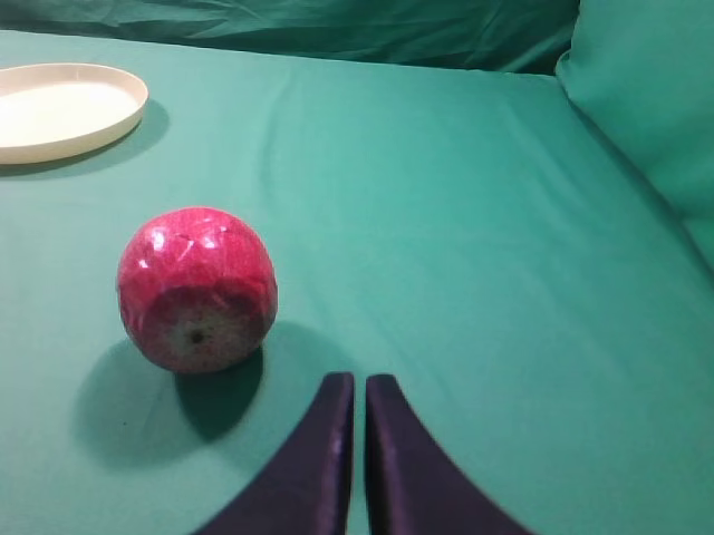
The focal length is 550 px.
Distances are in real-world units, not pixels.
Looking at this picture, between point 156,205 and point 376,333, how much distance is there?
193mm

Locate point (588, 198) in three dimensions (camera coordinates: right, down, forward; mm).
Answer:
(183, -47, 436)

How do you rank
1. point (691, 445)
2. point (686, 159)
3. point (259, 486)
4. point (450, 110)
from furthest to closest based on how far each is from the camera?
point (450, 110) > point (686, 159) > point (691, 445) > point (259, 486)

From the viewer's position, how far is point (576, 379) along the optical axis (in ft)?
0.95

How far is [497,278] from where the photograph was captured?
0.35m

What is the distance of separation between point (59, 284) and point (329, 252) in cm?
16.0

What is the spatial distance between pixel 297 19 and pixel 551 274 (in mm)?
529

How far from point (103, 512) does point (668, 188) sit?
1.383 ft

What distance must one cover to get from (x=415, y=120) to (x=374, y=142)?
64 mm

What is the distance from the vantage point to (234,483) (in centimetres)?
23.1

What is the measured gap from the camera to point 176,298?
0.21m

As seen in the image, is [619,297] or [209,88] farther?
[209,88]

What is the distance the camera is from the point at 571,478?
0.24 meters

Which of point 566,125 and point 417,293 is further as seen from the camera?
point 566,125

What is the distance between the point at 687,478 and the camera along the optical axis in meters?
0.25

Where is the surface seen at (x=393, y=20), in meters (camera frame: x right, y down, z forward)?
(0.049, -0.311, 0.722)

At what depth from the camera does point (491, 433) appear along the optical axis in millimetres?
260

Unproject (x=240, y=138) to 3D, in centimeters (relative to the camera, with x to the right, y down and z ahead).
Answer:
(-10.1, -10.5, 48.4)

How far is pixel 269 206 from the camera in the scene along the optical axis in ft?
1.31

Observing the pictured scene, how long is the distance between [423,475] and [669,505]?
216mm

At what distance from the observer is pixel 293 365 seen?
28.3cm

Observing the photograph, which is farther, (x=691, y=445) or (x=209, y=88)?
(x=209, y=88)

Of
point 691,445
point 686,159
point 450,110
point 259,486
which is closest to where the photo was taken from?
point 259,486
